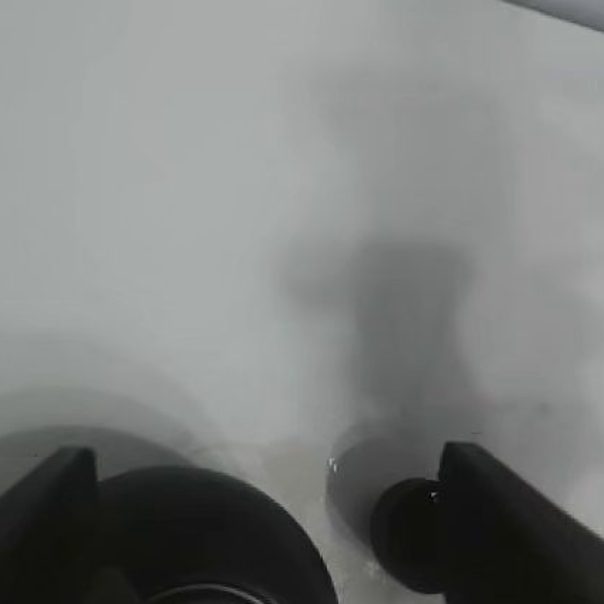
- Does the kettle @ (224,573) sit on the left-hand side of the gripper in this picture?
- yes
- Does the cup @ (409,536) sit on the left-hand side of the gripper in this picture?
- no
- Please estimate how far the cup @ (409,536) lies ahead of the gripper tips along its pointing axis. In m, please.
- 0.19 m
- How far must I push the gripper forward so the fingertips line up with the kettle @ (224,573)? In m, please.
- 0.10 m
